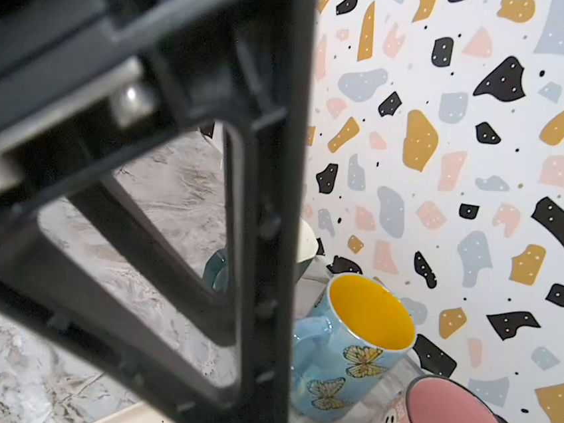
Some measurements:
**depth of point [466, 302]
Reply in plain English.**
Point [466, 302] sits 0.557m from the camera.

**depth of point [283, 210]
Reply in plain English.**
Point [283, 210] sits 0.067m from the camera.

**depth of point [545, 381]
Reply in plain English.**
Point [545, 381] sits 0.515m from the camera.

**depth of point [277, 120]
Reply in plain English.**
Point [277, 120] sits 0.060m from the camera.

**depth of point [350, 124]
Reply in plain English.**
Point [350, 124] sits 0.626m from the camera.

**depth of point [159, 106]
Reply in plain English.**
Point [159, 106] sits 0.058m from the camera.

